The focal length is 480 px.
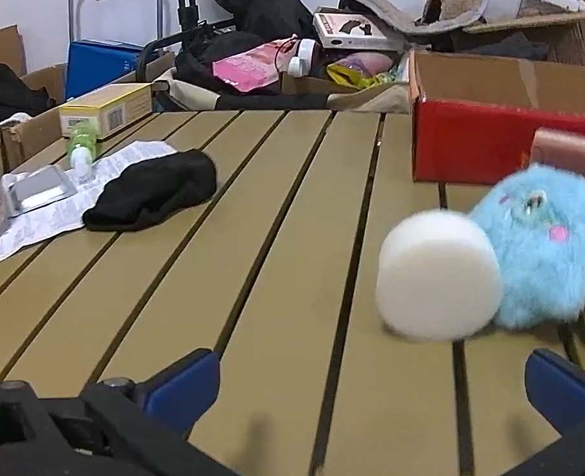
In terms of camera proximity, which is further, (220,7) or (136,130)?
(220,7)

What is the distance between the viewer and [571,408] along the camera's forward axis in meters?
0.098

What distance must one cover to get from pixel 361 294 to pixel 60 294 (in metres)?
0.195

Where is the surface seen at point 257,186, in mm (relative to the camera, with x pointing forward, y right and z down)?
(404, -30, -43)

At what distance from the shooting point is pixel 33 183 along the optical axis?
1.408ft

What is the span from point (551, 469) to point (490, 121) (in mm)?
333

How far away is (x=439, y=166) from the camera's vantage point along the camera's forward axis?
375 mm

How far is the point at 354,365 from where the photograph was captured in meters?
0.224

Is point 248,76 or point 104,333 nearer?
point 104,333

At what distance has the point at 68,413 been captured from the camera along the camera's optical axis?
0.290ft

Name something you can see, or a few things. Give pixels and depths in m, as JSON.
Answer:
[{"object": "black cloth", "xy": [151, 190], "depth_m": 0.360}, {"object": "light blue plush", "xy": [544, 242], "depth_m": 0.206}, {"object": "white foam cylinder", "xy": [435, 280], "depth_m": 0.214}, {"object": "printed paper sheet", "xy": [55, 210], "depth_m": 0.389}, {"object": "red cardboard box", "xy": [506, 142], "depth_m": 0.350}]

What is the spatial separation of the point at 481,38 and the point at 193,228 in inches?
20.01

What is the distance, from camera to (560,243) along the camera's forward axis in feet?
0.658

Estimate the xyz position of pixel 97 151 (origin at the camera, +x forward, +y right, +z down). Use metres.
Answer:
(0.518, -0.228, -0.097)

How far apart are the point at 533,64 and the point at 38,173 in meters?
0.583

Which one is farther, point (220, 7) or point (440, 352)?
point (220, 7)

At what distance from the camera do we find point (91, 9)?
1.142m

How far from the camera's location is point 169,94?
2.407 ft
